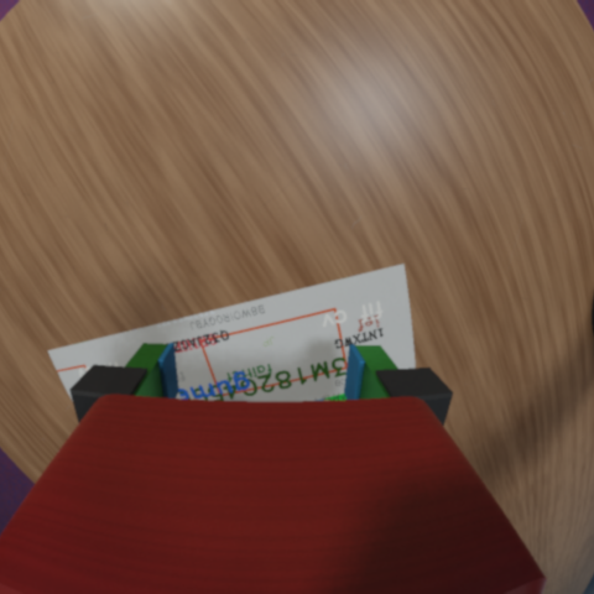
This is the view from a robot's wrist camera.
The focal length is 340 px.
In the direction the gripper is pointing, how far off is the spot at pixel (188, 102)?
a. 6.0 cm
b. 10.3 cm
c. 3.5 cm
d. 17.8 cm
c
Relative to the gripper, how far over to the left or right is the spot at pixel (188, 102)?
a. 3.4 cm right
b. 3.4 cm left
b
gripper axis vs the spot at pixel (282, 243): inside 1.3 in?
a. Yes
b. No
b
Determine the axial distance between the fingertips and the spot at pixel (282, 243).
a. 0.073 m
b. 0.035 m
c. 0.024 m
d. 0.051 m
b
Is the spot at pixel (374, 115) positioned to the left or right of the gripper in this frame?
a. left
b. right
b
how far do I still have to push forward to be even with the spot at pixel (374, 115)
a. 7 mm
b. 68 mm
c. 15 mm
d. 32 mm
d
